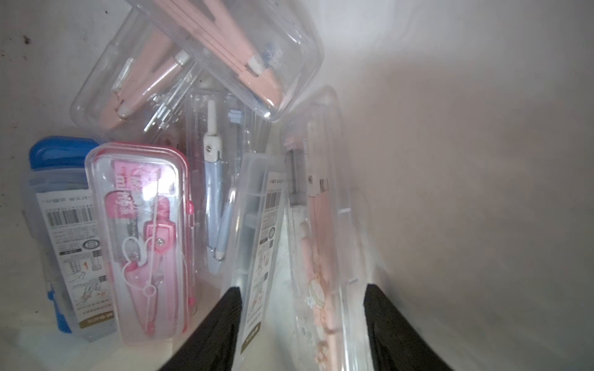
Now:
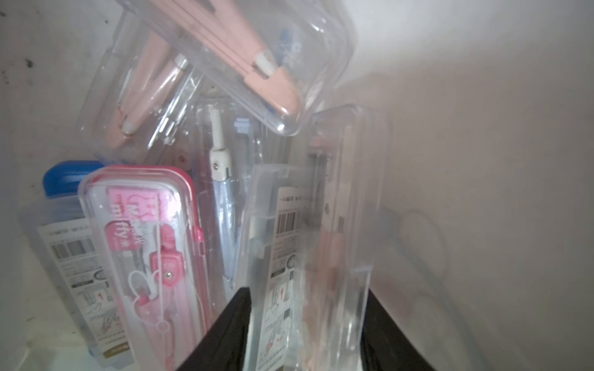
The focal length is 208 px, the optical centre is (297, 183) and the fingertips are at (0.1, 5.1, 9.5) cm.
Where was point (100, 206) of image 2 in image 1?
[103, 177]
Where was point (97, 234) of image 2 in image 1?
[97, 202]
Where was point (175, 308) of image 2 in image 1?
[162, 273]
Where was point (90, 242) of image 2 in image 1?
[85, 212]
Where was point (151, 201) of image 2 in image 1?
[153, 175]
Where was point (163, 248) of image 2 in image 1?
[158, 218]
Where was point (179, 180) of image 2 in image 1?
[178, 158]
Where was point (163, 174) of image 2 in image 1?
[165, 152]
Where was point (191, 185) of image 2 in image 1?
[187, 163]
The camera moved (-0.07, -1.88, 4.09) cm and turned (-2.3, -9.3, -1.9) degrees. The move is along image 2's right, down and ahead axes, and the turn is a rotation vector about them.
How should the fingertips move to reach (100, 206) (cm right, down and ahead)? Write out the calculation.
Match in image 1: (103, 177)
Lens distortion: small
Without the rotation = (103, 177) rotated by (2.3, 9.3, 1.9) degrees = (158, 165)
Parallax in x = 158 - 100 = 58 px
Pixels from centre = 158 - 297 = -139 px
Depth = (focal length * move right - pixels from centre * move ahead) / parallax = (208 * (-0.07) - (-139) * 4.09) / 58 = (-14.56 - (-568.51)) / 58 = 553.95 / 58 = 9.6 cm
Right of the camera = (x - centre x) * depth / focal length = (100 - 297) * 9.6 / 208 = -9.1 cm
Down from the camera = (y - centre y) * depth / focal length = (206 - 183) * 9.6 / 208 = 1.1 cm
From the fingertips = (right, down, depth) - fingertips = (-9.1, 1.1, 9.6) - (0.1, 5.1, 9.5) = (-9.2, -4.0, 0.1) cm
If I closed now, would that point be between the fingertips? no
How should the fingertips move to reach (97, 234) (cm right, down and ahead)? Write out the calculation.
Match in image 1: (97, 202)
Lens distortion: small
Without the rotation = (97, 202) rotated by (2.3, 9.3, 1.9) degrees = (154, 186)
Parallax in x = 154 - 97 = 57 px
Pixels from centre = 154 - 297 = -143 px
Depth = (focal length * move right - pixels from centre * move ahead) / parallax = (208 * (-0.07) - (-143) * 4.09) / 57 = (-14.56 - (-584.87)) / 57 = 570.31 / 57 = 10.0 cm
Right of the camera ~ -9.6 cm
Down from the camera ~ 2.3 cm
From the fingertips = (right, down, depth) - fingertips = (-9.6, 2.3, 10.0) - (0.1, 5.1, 9.5) = (-9.7, -2.8, 0.5) cm
If I closed now, would that point be between the fingertips? no
